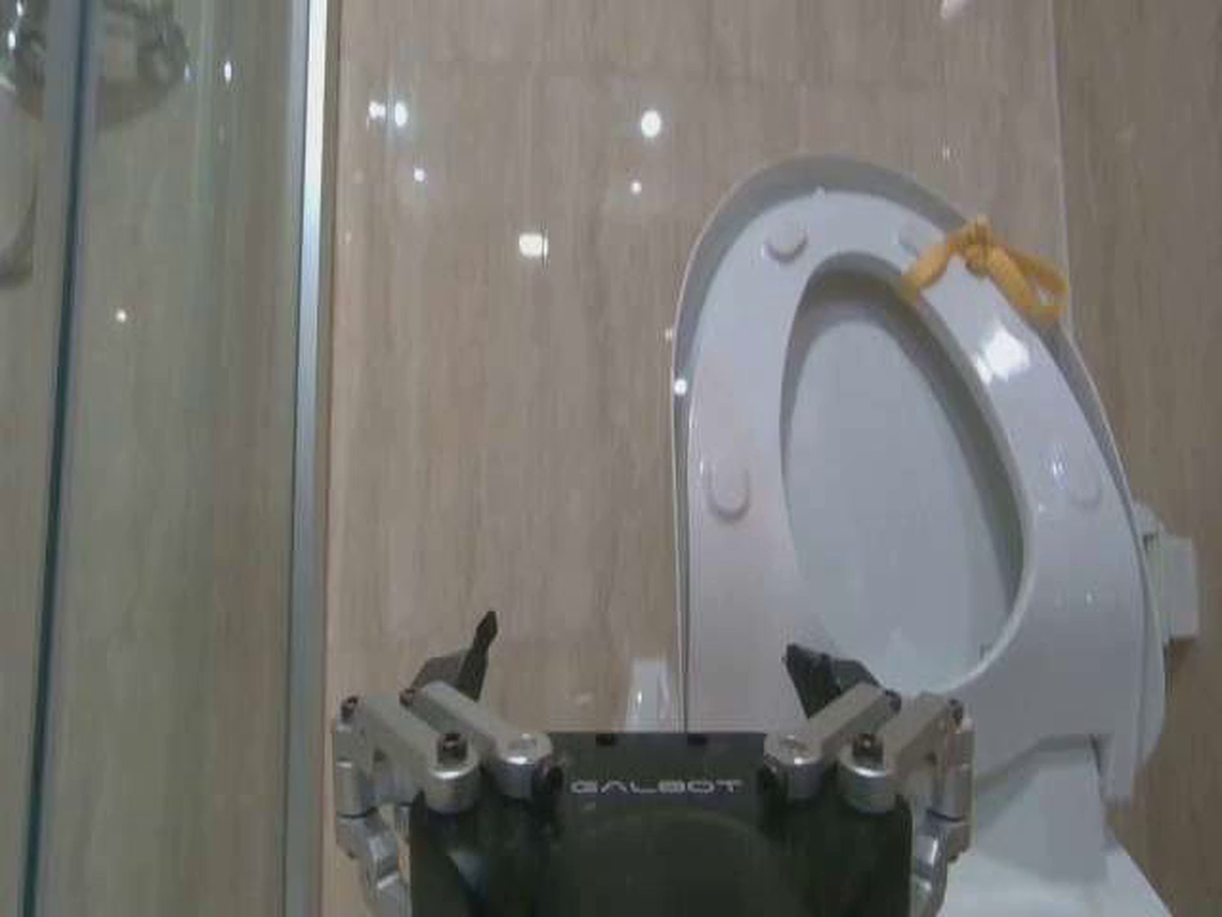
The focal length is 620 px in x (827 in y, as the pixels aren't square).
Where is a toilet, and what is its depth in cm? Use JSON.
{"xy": [902, 491], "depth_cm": 58.5}
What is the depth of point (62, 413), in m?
0.40
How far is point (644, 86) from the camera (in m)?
0.91
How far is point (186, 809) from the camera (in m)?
0.61
